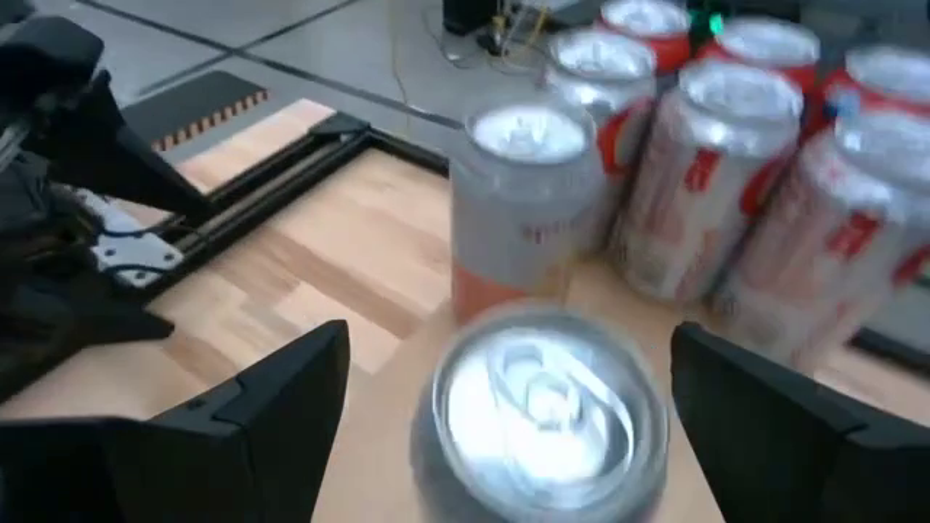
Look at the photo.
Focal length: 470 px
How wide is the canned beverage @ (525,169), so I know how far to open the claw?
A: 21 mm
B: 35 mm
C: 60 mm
C
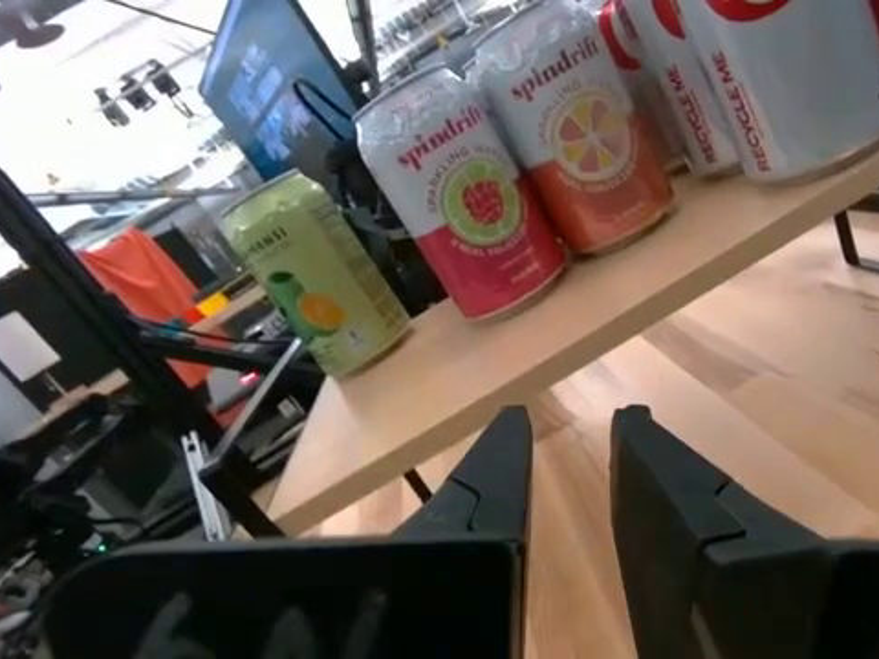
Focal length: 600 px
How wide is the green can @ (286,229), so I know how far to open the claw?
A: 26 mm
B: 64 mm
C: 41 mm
B
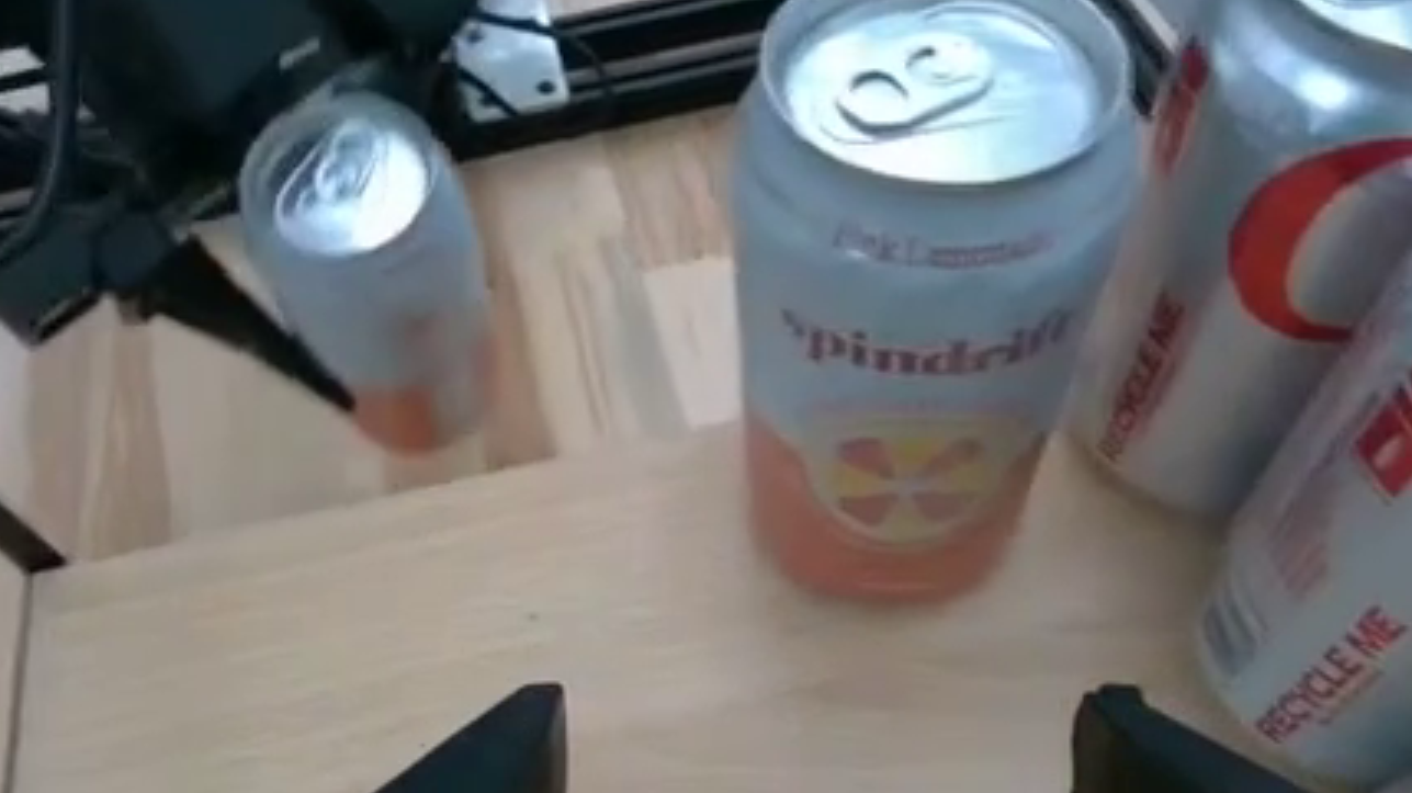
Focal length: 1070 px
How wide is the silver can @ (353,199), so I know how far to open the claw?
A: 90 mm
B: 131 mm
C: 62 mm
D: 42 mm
C
